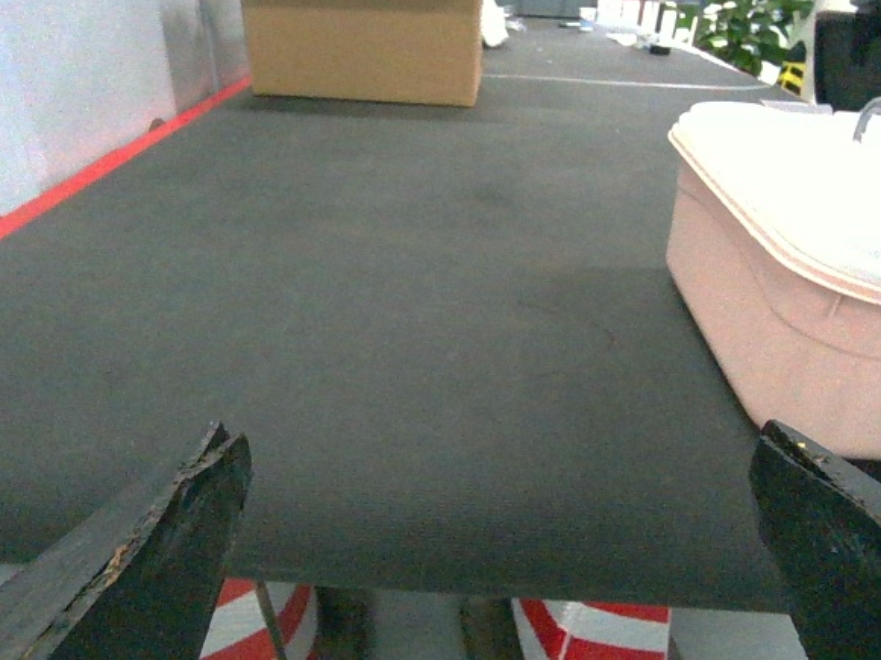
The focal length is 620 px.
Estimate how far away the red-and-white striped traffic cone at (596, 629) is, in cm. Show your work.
Actual size ≈ 23.2 cm
Edges: (517, 629), (667, 629)
Size in the image = 667 − 517 = 150 px
Depth = focal length × actual size ÷ size in the image = 620 × 23.2 ÷ 150 = 95.9 cm
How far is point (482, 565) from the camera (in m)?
0.36
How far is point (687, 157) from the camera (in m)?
0.50
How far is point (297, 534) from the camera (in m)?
0.36
